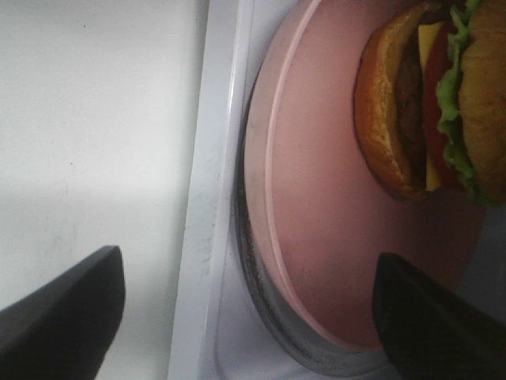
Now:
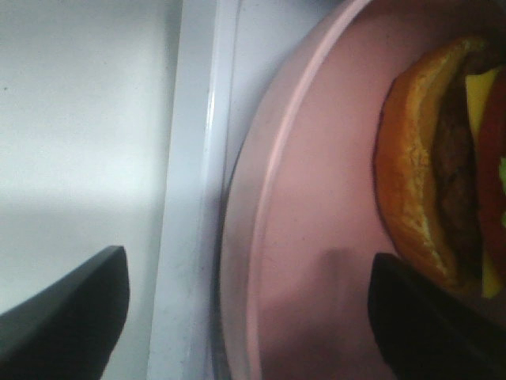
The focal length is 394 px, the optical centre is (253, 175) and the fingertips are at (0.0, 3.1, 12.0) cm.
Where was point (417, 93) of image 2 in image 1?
[386, 40]
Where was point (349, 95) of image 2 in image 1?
[337, 42]
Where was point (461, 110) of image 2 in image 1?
[416, 52]
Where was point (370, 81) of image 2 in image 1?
[354, 33]
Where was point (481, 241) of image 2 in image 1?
[425, 148]
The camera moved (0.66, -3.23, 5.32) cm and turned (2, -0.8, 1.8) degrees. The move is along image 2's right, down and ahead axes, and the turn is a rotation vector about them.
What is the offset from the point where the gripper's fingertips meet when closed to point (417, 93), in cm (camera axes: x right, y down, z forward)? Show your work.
Match in image 1: (386, 40)
Lens distortion: small
Without the rotation = (386, 40) rotated by (-2, 0.8, -1.8) degrees = (387, 50)
Disparity in y = 50 - 93 = -43 px
Pixels from centre = 50 - 175 = -125 px
Depth = (focal length * move down - pixels from centre * move ahead) / disparity = (394 * (-3.23) - (-125) * 5.32) / (-43) = (-1272.62 - (-665)) / (-43) = -607.62 / (-43) = 14.1 cm
Right of the camera = (x - centre x) * depth / focal length = (417 - 253) * 14.1 / 394 = 5.9 cm
Down from the camera = (y - centre y) * depth / focal length = (93 - 175) * 14.1 / 394 = -2.9 cm
From the fingertips = (right, down, depth) - fingertips = (5.9, -2.9, 14.1) - (0.0, 3.1, 12.0) = (5.9, -6.0, 2.1) cm
Is that point where the fingertips would close? no
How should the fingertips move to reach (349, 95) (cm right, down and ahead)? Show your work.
Match in image 1: (337, 42)
Lens distortion: small
Without the rotation = (337, 42) rotated by (-2, 0.8, -1.8) degrees = (338, 54)
Disparity in y = 54 - 95 = -41 px
Pixels from centre = 54 - 175 = -121 px
Depth = (focal length * move down - pixels from centre * move ahead) / disparity = (394 * (-3.23) - (-121) * 5.32) / (-41) = (-1272.62 - (-643.72)) / (-41) = -628.9 / (-41) = 15.3 cm
Right of the camera = (x - centre x) * depth / focal length = (349 - 253) * 15.3 / 394 = 3.7 cm
Down from the camera = (y - centre y) * depth / focal length = (95 - 175) * 15.3 / 394 = -3.1 cm
From the fingertips = (right, down, depth) - fingertips = (3.7, -3.1, 15.3) - (0.0, 3.1, 12.0) = (3.7, -6.2, 3.3) cm
Is that point where the fingertips would close? no
